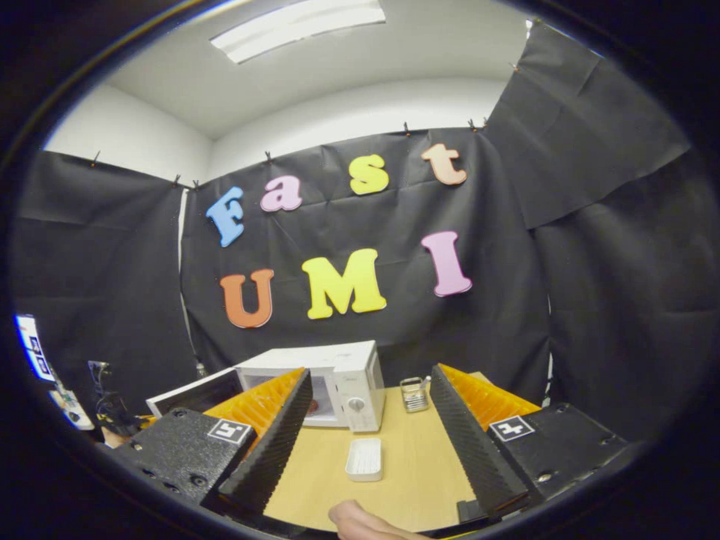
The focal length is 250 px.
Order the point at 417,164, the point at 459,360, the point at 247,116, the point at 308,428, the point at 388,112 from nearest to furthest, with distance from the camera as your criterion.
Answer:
1. the point at 308,428
2. the point at 459,360
3. the point at 417,164
4. the point at 388,112
5. the point at 247,116

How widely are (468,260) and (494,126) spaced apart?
840 mm

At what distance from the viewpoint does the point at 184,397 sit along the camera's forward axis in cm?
40.3

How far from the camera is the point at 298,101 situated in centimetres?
170.9

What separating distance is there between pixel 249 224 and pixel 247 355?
2.509ft

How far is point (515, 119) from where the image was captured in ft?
2.27

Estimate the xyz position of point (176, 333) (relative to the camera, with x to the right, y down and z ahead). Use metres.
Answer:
(-0.929, 0.357, 0.910)

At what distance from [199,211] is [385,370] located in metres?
1.47

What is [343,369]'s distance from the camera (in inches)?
21.80

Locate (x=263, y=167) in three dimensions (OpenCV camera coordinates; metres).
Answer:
(-0.561, -0.677, 1.202)

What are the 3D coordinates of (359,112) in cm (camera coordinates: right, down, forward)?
(-0.7, -134.9, 145.1)

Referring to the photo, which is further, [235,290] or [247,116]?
[247,116]

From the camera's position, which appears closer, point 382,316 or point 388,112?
point 382,316

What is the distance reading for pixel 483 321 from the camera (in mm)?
914

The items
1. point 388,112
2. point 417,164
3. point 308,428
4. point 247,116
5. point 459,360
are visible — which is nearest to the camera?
point 308,428

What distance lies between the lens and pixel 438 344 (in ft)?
3.07

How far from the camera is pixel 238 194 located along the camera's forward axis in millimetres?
1179

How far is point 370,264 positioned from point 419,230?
10.97 inches

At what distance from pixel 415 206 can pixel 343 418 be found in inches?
38.69

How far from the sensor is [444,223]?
1.01 m

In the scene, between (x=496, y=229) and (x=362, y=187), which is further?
(x=362, y=187)

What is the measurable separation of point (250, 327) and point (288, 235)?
1.781ft

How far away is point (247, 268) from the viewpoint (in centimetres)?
111.6
